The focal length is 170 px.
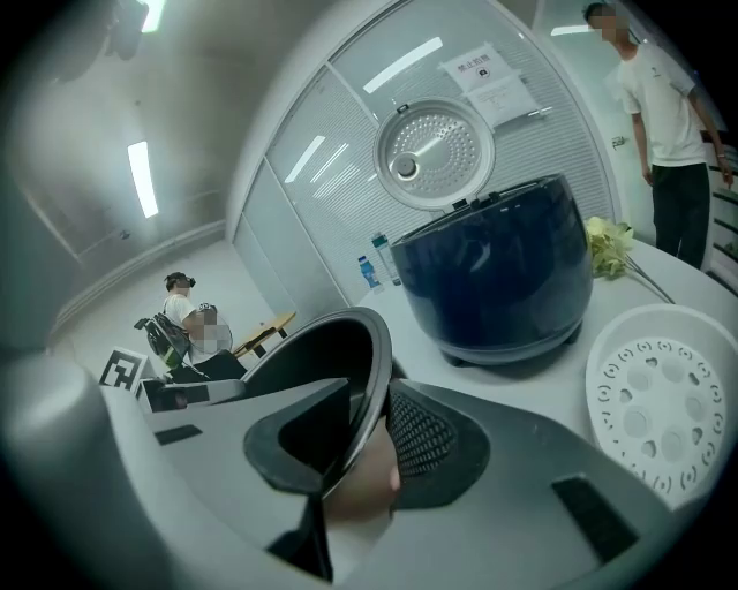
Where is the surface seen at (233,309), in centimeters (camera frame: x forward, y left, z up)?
(273.3, 243.2, -27.8)

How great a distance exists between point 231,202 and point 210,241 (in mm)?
1072

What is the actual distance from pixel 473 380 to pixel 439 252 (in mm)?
195

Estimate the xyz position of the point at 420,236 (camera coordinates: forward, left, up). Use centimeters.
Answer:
(16.7, -5.4, 5.8)

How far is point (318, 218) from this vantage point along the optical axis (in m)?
1.468

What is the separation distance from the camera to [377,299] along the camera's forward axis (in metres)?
0.793

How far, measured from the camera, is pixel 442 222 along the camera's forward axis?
0.326 metres

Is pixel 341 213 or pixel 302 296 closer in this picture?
pixel 341 213

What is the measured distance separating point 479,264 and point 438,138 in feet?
1.166

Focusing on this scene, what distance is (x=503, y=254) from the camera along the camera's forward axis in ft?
0.404

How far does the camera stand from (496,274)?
133 mm

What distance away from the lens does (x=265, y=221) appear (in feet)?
6.313

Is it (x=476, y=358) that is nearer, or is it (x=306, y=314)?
(x=476, y=358)

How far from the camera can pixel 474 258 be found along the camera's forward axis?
0.452 feet

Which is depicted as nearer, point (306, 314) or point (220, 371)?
point (220, 371)

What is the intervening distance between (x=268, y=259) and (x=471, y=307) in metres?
2.717

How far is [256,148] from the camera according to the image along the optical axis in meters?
1.390

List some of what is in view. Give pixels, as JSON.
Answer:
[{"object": "pot wall", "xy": [336, 352]}]
